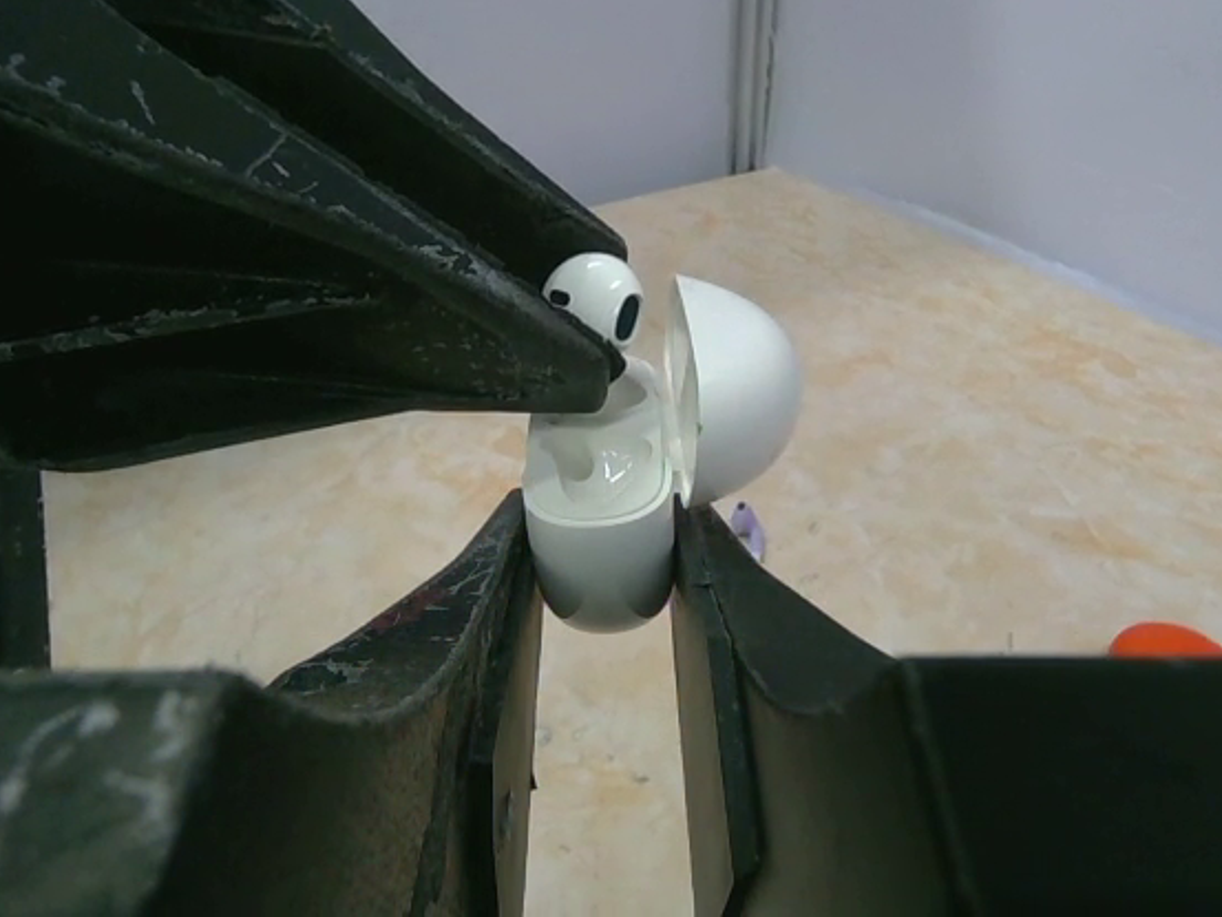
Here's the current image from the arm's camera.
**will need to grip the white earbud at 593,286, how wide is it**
Width-wise, the white earbud at 593,286 comes in at 13 mm.

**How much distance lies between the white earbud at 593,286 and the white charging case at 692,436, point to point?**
The 3D distance between the white earbud at 593,286 and the white charging case at 692,436 comes to 26 mm.

